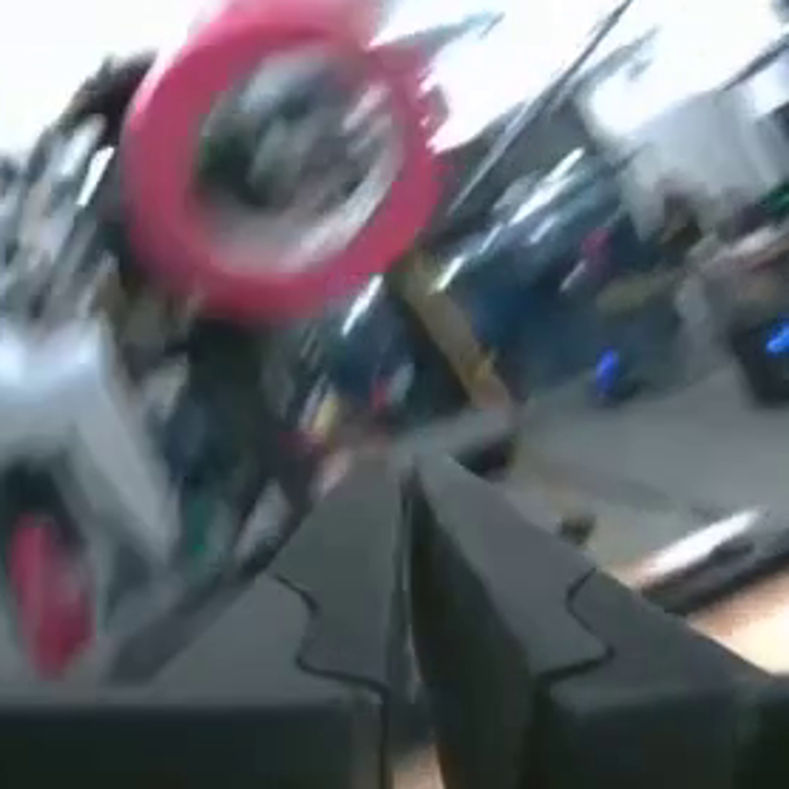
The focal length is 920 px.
- Depth estimate for the red tape roll at pixel x=288, y=18, please. [centimetres]
- 32.3 cm
- The red tape roll at pixel x=288, y=18 — how wide is it in reality? [centimetres]
- 12.6 cm
